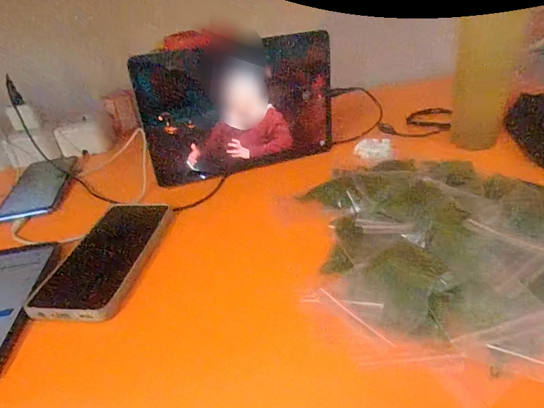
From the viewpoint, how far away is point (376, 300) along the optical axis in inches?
11.25

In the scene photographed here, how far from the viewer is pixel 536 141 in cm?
49.1

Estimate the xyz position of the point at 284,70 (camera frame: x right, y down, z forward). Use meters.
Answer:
(0.015, -0.160, 0.470)

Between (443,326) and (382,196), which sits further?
(382,196)

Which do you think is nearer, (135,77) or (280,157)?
(135,77)

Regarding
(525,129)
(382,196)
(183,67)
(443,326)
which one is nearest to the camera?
(443,326)

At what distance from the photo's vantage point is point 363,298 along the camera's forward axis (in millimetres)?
290

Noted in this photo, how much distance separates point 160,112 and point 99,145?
239mm

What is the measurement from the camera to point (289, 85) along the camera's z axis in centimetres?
48.0

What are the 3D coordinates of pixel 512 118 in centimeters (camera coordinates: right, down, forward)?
(32.5, -11.5, 52.9)

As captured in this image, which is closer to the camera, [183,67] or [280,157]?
[183,67]

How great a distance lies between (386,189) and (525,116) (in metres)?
0.285

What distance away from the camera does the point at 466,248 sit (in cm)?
30.4

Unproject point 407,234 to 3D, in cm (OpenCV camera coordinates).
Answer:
(11.4, 2.6, 33.0)

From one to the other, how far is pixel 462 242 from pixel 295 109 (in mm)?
268

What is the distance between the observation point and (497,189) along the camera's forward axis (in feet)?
1.202

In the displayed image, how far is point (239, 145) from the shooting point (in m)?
0.490

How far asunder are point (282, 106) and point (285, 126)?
2.6 cm

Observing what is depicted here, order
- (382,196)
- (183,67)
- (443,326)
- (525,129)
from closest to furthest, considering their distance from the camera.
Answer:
1. (443,326)
2. (382,196)
3. (183,67)
4. (525,129)

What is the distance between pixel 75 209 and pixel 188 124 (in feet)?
0.581

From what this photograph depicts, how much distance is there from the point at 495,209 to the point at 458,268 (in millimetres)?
75

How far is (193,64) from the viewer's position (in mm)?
435

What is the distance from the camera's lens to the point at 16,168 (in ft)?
1.812
